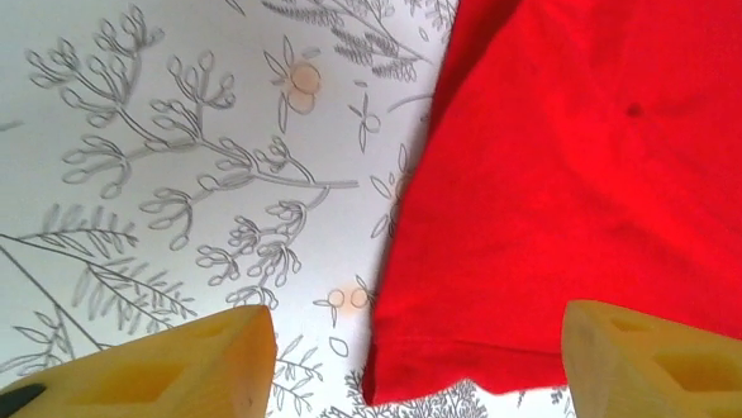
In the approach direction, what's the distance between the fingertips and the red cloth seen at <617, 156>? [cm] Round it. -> 16
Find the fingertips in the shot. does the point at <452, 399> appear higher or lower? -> Lower
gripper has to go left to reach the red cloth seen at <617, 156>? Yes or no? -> No
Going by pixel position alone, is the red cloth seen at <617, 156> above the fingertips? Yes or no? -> Yes
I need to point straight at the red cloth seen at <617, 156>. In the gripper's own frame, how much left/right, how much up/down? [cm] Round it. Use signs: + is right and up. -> [10, -4]
